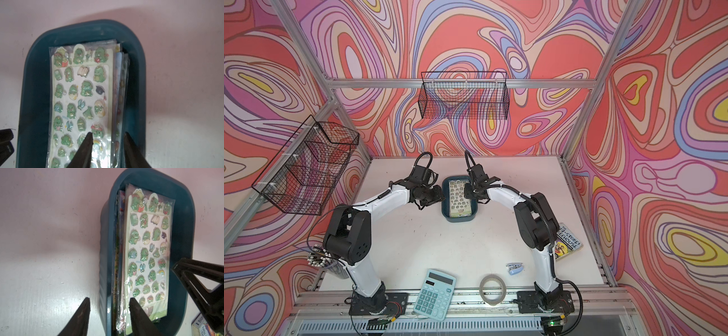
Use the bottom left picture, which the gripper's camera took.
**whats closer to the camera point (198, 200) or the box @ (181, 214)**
the box @ (181, 214)

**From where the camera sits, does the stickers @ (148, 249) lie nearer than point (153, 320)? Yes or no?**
yes

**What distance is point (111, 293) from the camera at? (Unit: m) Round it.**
0.12 meters

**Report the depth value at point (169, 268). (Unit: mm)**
189 millimeters

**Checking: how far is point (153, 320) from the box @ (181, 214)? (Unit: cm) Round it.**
19 centimeters

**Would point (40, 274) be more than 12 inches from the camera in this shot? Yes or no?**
no

